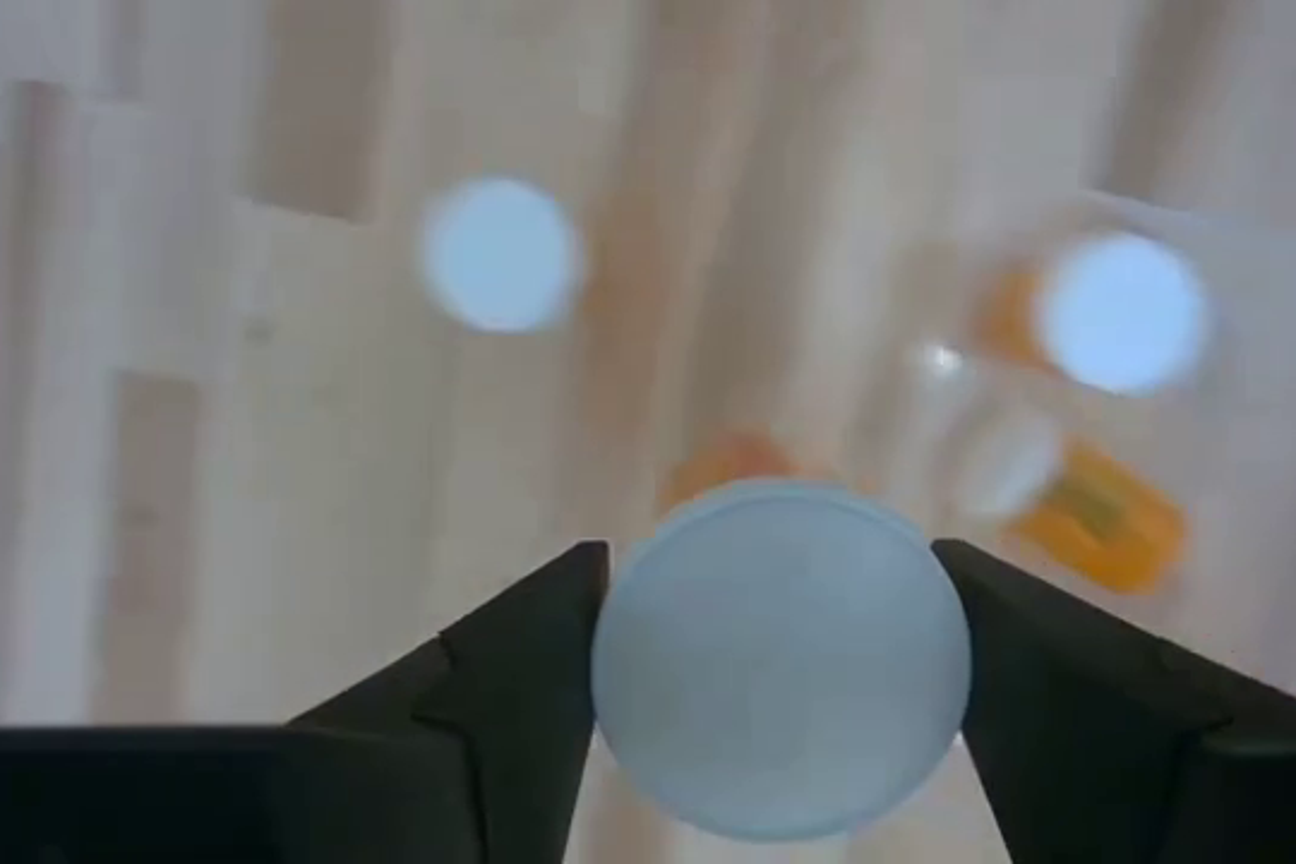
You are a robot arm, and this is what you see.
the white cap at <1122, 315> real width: 2 inches
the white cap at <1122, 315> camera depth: 9 inches
